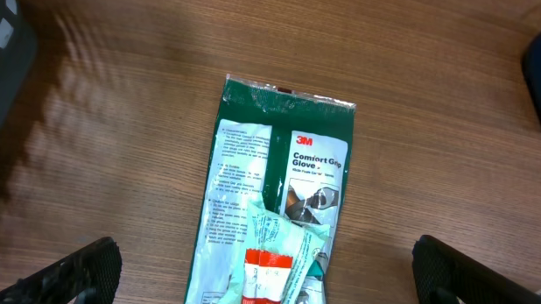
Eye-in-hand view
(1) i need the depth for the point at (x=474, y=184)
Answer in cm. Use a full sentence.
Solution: The camera sees the point at (x=474, y=184) at a depth of 31.2 centimeters.
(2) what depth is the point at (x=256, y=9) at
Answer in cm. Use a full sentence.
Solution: The point at (x=256, y=9) appears at a camera distance of 31.4 centimeters.
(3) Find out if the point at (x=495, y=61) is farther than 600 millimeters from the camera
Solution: no
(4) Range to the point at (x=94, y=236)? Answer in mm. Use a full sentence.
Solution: From where the picture was taken, the point at (x=94, y=236) is about 251 millimeters away.
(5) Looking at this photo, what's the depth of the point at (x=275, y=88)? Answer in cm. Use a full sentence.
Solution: The camera is separated from the point at (x=275, y=88) by 29.5 centimeters.
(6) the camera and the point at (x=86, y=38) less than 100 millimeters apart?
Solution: no
